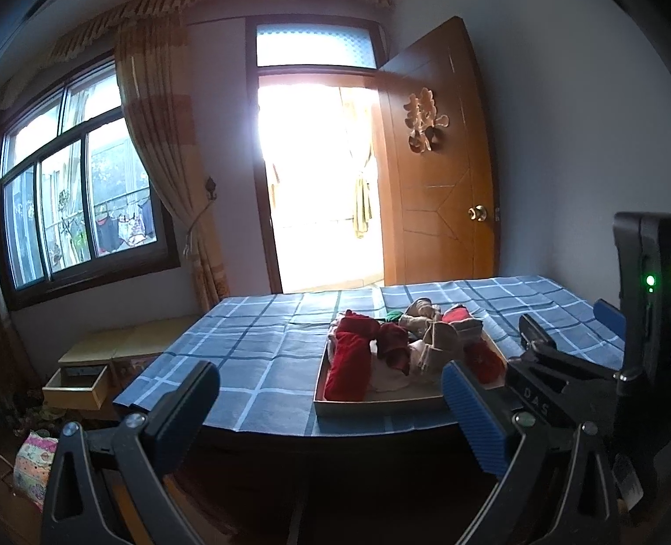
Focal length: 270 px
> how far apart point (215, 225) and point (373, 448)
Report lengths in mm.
Approx. 1333 mm.
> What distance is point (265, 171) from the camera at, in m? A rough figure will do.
Approx. 1.36 m.
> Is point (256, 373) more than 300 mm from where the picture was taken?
Yes.
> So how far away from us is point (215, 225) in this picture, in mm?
Approx. 1322 mm.
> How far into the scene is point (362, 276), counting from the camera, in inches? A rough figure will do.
Approx. 123 in.
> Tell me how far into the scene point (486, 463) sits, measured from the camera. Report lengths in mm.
Approx. 60 mm.
